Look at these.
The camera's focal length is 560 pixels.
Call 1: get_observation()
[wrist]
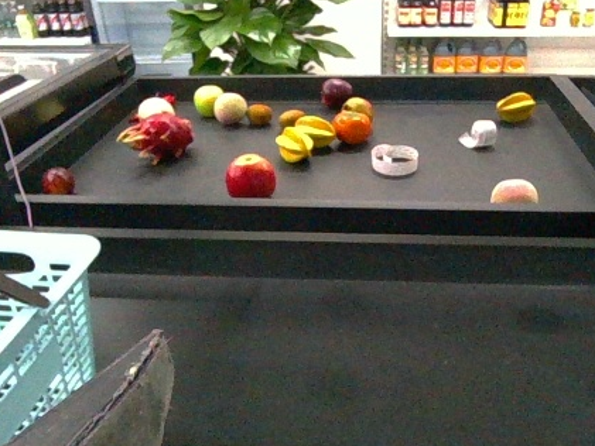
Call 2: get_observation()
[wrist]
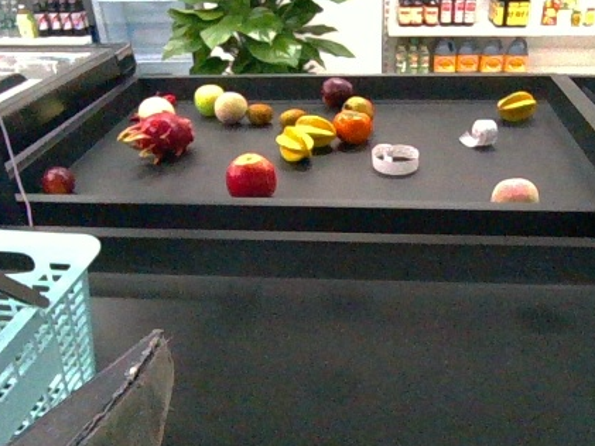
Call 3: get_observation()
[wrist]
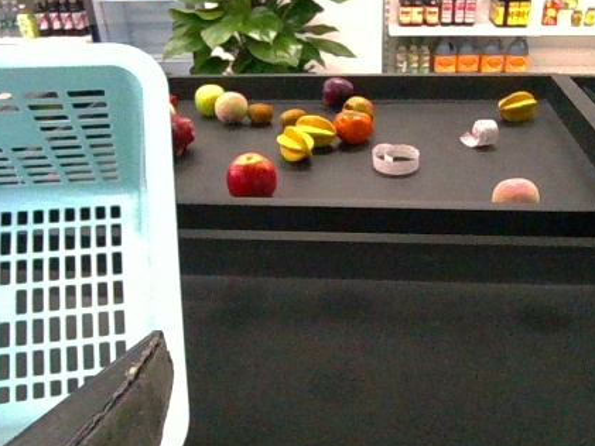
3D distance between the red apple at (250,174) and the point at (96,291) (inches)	22
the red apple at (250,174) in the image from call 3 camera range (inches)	41
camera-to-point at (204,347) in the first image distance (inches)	29
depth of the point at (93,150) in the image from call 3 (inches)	18
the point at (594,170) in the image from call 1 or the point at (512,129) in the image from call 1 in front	point at (594,170) in the image from call 1
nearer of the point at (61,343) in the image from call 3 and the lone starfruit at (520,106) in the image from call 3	point at (61,343) in the image from call 3
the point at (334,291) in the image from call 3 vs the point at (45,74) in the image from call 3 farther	point at (334,291) in the image from call 3
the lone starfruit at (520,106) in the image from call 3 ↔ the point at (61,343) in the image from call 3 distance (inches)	44
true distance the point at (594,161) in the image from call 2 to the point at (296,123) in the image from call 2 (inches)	26
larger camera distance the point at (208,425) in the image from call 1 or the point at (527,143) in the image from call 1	point at (527,143) in the image from call 1
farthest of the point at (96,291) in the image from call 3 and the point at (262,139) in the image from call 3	point at (262,139) in the image from call 3
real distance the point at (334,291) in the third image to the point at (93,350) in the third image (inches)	15
